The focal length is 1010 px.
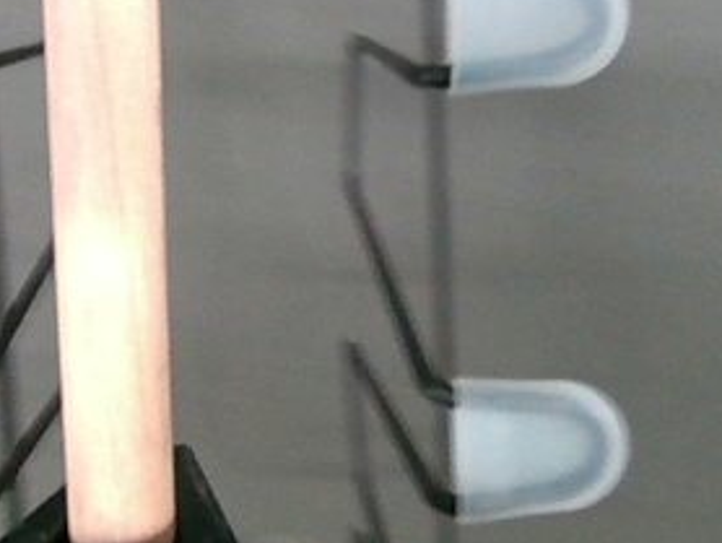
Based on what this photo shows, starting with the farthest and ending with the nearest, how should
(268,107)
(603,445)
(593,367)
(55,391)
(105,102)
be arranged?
(593,367) → (55,391) → (268,107) → (603,445) → (105,102)

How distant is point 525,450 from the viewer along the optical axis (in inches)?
6.08

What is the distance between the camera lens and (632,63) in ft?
1.383

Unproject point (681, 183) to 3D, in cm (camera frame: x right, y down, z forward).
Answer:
(13.3, -3.8, 44.6)

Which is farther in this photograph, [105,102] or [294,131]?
[294,131]

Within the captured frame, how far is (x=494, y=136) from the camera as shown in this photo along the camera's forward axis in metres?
0.426

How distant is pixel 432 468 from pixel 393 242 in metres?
0.115

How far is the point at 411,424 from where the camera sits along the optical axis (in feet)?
1.573

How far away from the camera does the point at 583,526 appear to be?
1.674 feet

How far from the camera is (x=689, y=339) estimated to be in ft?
1.561

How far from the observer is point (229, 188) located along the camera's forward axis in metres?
0.422

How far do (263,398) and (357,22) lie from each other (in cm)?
17.5

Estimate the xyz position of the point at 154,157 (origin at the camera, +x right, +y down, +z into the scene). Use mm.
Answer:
(-25, -14, 121)

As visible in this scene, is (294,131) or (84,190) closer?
(84,190)

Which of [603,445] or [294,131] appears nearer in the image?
[603,445]

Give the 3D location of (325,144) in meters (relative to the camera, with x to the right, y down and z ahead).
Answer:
(-0.015, -0.053, 0.420)

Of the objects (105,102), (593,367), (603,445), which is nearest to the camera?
(105,102)

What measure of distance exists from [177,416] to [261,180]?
120 mm

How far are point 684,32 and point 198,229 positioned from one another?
214 millimetres

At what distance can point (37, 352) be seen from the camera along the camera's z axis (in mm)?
443

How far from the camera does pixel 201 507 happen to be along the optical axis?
0.140 m

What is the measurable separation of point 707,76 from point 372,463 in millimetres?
224

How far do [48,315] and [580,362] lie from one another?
23.8 centimetres
